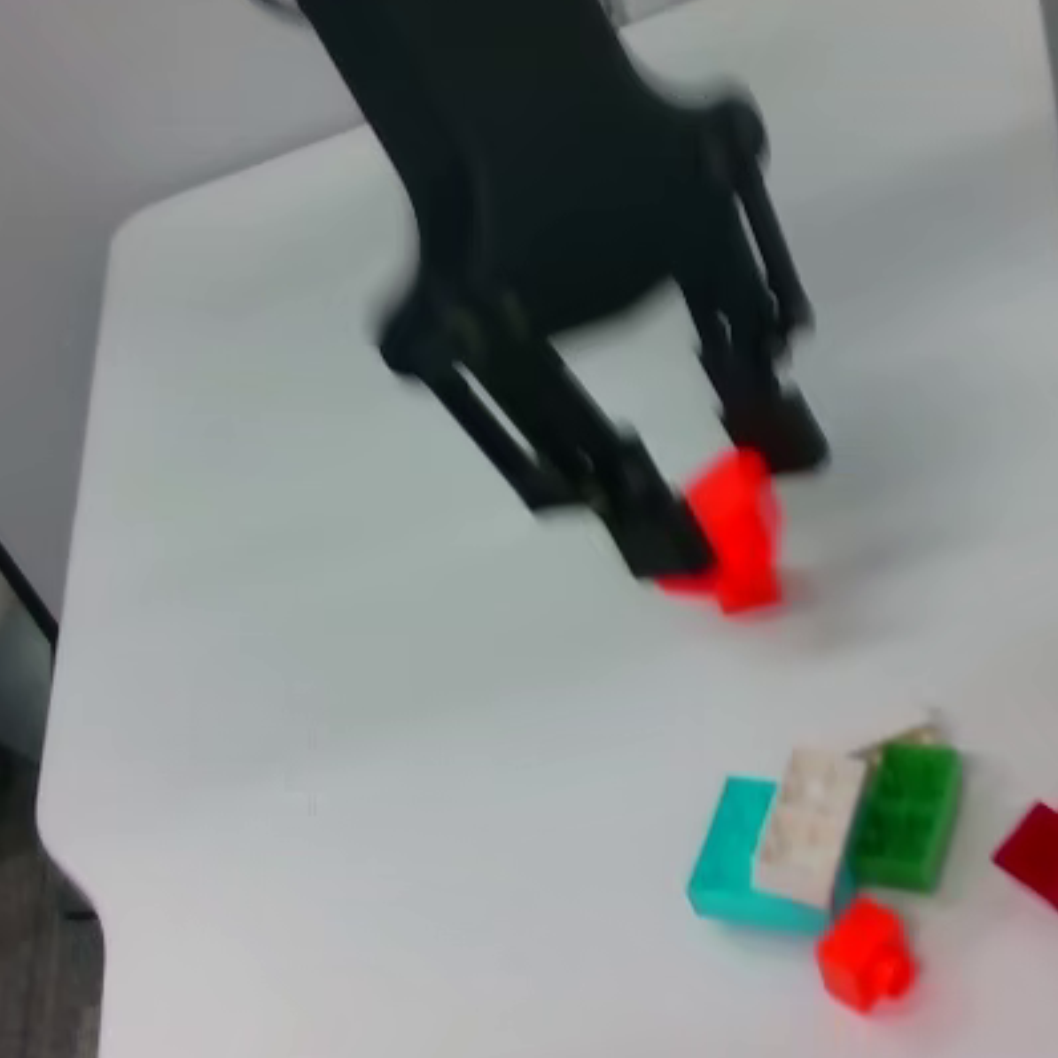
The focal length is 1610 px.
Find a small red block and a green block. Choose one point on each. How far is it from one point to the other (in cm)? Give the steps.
Small red block: at (862, 952), depth ≈ 31.1 cm
Green block: at (905, 830), depth ≈ 33.5 cm
Difference in the image plane ≈ 2.3 cm
Depth difference = 33.5 − 31.1 = 2.4 cm
Total distance = √(difference in the image plane² + depth difference²) = √(2.3² + 2.4²) = 3.3 cm
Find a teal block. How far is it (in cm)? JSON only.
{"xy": [721, 897], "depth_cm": 33.6}
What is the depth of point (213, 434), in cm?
56.4
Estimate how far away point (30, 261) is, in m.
0.75
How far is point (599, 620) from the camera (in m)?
0.43
